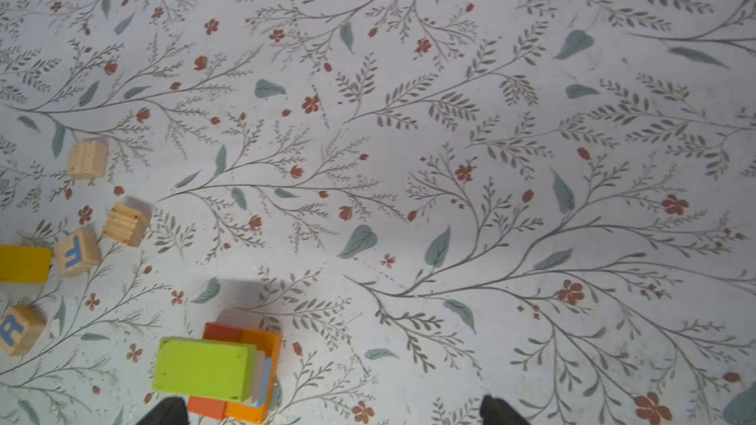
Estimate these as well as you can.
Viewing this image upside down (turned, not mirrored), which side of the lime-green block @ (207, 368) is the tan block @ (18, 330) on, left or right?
right

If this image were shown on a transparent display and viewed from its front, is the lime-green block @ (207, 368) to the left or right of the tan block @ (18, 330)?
right

